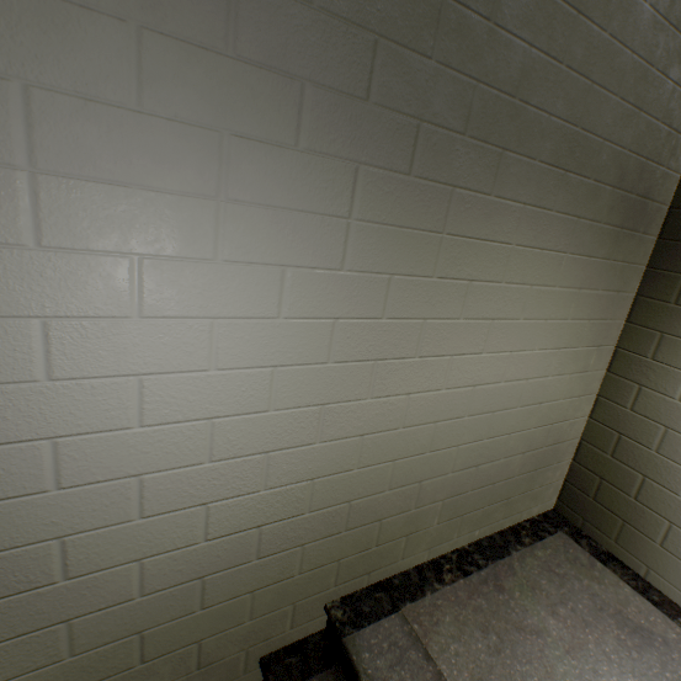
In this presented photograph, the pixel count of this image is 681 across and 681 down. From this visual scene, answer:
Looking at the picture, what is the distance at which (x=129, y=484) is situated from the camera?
123 centimetres

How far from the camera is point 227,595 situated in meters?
1.58

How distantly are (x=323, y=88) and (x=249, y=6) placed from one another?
0.24 metres

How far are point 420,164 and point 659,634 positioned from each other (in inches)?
102

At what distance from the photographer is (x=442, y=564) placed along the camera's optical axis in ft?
7.19

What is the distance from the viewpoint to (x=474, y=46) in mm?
1237

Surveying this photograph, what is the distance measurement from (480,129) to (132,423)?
4.85 ft

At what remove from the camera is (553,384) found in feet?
7.18

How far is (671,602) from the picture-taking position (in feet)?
7.01

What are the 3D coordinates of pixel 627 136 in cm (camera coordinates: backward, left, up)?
(-174, -132, 94)

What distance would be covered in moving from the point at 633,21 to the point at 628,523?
2614 mm

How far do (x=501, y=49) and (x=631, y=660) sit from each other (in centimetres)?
267

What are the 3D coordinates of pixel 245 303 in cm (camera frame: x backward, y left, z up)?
(-119, 28, 11)

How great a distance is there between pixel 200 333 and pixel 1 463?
1.89 feet

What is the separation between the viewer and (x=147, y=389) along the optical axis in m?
1.15

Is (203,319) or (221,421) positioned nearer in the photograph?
(203,319)

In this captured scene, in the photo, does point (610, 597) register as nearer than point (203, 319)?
No

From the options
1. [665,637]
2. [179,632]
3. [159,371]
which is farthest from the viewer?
[665,637]

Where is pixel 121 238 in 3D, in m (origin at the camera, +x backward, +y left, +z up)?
(-0.99, 0.53, 0.25)

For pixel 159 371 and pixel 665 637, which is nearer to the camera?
pixel 159 371

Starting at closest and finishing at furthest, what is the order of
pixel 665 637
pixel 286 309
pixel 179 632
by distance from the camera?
pixel 286 309 < pixel 179 632 < pixel 665 637

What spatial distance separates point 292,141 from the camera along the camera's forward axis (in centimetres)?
109

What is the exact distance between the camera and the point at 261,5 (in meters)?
0.95
